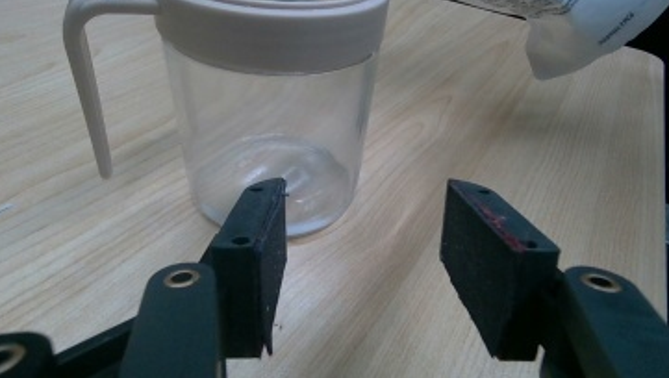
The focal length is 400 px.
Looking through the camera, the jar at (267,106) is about thirteen centimetres away.
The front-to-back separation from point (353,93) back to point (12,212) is three centimetres.
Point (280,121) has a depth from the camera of thirteen centimetres.
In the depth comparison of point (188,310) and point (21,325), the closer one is point (188,310).
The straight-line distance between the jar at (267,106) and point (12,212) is thirteen centimetres.
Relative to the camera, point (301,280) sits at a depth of fifteen centimetres.
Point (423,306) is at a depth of fifteen centimetres.
